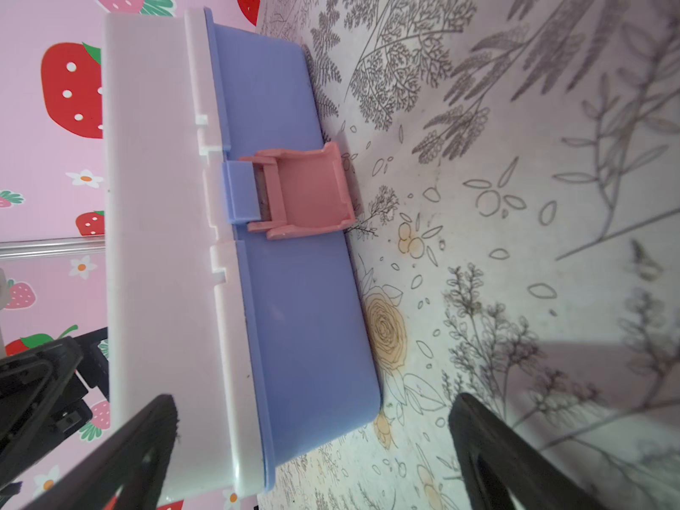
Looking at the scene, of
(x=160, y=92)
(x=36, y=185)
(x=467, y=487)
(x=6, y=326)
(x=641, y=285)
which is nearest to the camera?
(x=641, y=285)

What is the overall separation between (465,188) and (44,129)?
0.619 metres

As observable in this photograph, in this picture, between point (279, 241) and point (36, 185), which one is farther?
point (36, 185)

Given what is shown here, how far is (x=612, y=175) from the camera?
0.234ft

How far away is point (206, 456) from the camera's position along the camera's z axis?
0.117 m

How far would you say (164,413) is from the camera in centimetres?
8.5

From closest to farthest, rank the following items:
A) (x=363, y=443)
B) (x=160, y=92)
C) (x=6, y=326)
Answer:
(x=160, y=92)
(x=363, y=443)
(x=6, y=326)

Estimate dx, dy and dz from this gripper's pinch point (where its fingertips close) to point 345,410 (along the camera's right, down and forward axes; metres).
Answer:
(0.012, 0.027, 0.055)

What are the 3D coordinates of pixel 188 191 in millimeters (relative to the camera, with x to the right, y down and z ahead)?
(-76, -30, 135)

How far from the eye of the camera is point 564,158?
0.260 feet

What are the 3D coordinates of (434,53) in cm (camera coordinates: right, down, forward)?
(3.5, -7.2, 11.1)

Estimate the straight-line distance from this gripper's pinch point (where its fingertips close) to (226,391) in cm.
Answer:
5.1

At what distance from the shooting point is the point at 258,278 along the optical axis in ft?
0.466

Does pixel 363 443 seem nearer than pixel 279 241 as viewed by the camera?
No

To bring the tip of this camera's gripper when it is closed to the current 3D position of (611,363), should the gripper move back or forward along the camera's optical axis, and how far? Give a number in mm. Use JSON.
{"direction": "back", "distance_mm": 19}

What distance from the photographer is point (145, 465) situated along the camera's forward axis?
7.7 centimetres

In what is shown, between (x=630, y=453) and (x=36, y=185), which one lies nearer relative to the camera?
(x=630, y=453)

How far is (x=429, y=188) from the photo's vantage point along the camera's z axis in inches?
4.71

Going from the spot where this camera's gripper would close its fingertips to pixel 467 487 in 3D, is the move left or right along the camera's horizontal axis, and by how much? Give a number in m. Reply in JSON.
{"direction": "right", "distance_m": 0.047}

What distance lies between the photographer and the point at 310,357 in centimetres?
14.7

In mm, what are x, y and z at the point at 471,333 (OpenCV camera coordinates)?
(47, 27, 109)

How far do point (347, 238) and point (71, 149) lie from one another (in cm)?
57.5

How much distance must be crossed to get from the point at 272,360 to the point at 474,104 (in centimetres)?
12.8

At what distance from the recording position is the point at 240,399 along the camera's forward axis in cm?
12.3

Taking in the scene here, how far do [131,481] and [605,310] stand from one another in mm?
130

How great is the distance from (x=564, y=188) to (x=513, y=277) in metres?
0.027

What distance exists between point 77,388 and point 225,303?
0.176m
